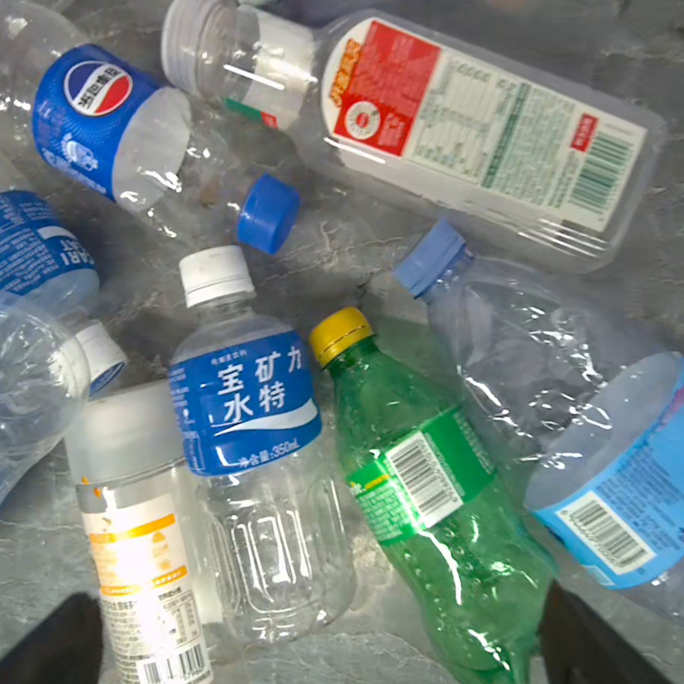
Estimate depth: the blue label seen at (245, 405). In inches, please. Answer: 8.1 in.
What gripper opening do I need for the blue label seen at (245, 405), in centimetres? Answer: 5.8 cm.
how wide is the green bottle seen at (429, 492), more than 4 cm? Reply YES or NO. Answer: YES.
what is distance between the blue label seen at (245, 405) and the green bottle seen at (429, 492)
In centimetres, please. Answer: 8.1 cm.
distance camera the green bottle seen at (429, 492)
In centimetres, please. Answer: 20.1 cm.
